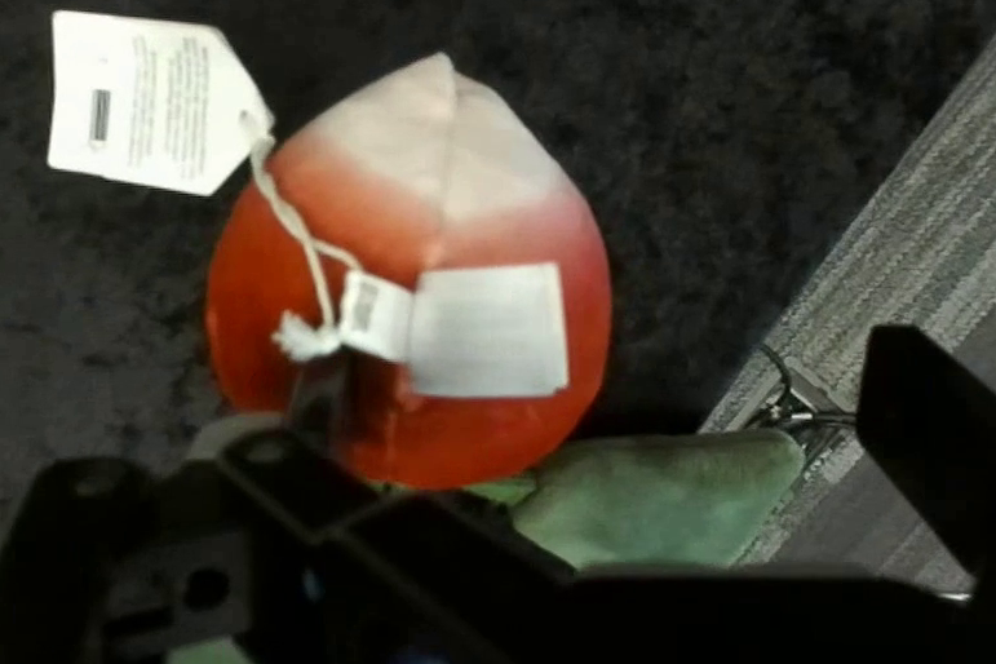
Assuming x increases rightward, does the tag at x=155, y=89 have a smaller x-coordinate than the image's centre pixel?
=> Yes
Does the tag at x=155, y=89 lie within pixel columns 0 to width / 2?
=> Yes
